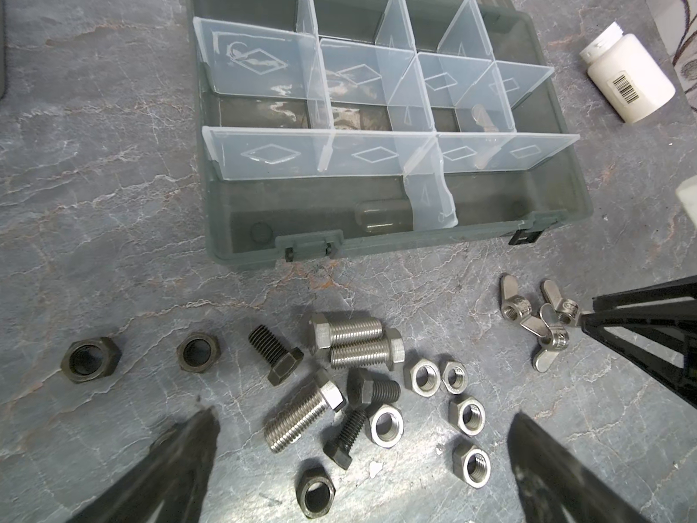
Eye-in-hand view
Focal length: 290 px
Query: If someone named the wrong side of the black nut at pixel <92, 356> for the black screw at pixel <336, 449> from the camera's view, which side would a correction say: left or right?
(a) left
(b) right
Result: b
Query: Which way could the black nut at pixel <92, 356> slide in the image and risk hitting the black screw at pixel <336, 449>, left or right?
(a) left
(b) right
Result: b
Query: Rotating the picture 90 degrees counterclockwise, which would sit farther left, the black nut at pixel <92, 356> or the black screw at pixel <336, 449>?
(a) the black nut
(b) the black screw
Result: a
